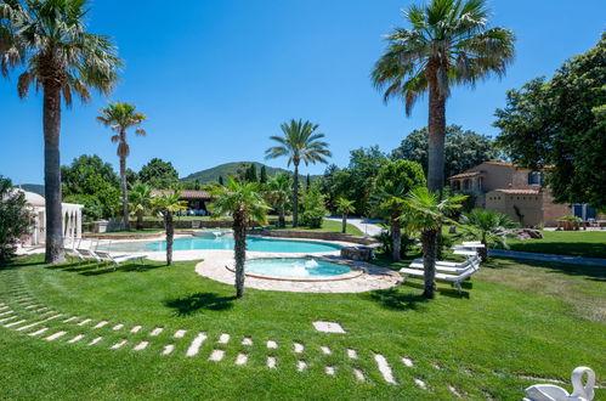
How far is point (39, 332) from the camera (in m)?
5.232
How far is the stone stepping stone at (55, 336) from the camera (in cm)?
506.8
